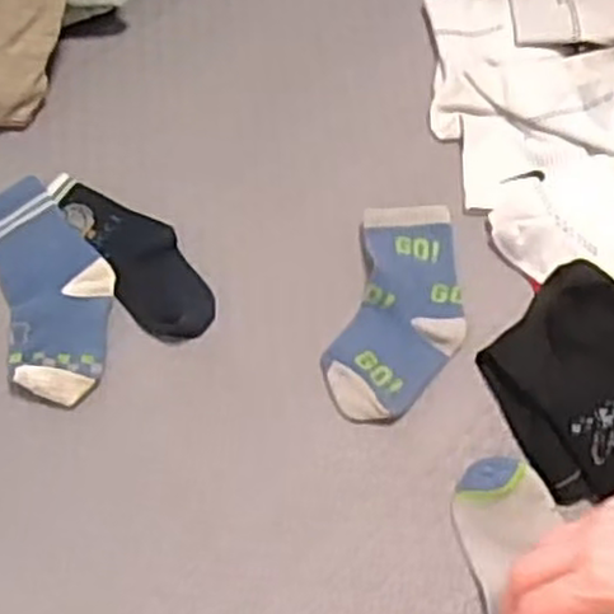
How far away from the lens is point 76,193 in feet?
2.18

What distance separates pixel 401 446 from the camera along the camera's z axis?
1.968ft

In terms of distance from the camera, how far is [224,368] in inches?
24.71

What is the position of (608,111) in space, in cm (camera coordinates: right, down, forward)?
(22.1, -14.4, 67.0)

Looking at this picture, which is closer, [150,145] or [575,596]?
[575,596]

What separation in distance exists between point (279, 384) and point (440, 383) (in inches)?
4.27

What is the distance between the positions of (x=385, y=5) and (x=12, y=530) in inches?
20.18

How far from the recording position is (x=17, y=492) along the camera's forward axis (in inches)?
22.94

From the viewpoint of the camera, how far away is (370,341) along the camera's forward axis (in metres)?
0.62

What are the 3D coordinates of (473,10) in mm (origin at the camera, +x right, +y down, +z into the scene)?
(139, -247, 751)

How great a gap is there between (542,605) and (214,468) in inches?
8.90

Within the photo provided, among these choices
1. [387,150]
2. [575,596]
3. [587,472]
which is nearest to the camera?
[575,596]

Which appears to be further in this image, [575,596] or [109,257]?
[109,257]

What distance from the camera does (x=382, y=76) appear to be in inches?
29.24

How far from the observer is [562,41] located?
720mm

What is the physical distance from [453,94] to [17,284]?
0.36 meters

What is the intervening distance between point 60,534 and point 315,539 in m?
0.16

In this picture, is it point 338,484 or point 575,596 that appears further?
point 338,484

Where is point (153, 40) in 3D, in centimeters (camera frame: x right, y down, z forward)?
(-12.9, -22.3, 74.1)

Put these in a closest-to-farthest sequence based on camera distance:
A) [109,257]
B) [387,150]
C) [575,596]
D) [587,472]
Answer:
[575,596] < [587,472] < [109,257] < [387,150]

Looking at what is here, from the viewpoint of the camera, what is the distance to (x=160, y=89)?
72.6cm

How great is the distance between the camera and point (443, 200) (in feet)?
2.23

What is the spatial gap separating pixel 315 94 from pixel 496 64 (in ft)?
0.48
